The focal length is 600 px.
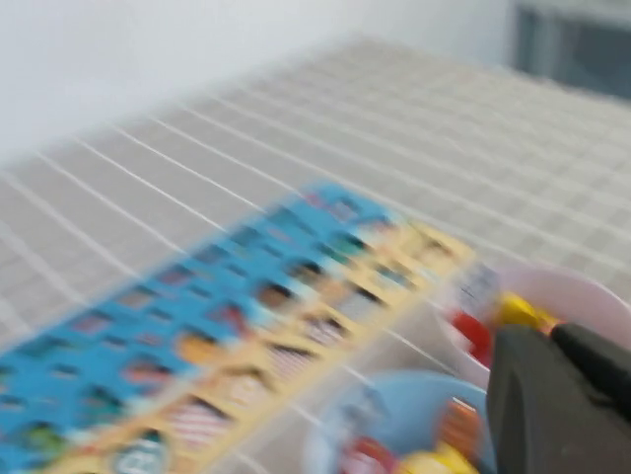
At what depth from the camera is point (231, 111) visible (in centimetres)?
77.3

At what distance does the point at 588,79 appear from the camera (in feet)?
4.719

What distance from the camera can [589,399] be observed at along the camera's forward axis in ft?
0.274

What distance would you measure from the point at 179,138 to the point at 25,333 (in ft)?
1.079

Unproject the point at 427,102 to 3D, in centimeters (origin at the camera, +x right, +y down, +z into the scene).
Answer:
(14.5, -18.6, 79.4)

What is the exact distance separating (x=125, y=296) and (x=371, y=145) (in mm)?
341

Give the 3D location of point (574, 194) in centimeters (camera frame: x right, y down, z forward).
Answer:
(25.4, -4.8, 59.8)

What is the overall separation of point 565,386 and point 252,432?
11.49 inches

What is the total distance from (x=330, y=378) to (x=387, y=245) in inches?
6.28

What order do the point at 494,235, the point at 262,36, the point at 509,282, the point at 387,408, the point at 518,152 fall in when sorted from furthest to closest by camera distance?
the point at 262,36 > the point at 518,152 > the point at 494,235 > the point at 509,282 > the point at 387,408

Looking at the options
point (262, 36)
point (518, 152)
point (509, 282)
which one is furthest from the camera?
point (262, 36)

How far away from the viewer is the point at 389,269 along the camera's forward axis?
1.592 feet

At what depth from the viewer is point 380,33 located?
3.400 feet

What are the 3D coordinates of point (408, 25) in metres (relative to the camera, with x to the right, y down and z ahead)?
(0.164, -0.392, 1.088)

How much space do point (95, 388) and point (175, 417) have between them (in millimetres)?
64

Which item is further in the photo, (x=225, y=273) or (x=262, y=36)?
(x=262, y=36)

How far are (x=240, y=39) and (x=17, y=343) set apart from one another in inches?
21.12

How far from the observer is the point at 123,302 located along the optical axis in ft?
1.518

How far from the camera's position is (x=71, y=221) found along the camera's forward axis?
0.559 m

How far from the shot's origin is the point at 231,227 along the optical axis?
1.779 feet

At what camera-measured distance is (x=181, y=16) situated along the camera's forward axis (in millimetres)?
743

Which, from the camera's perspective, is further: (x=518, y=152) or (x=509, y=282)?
(x=518, y=152)

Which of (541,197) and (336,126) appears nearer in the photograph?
(541,197)
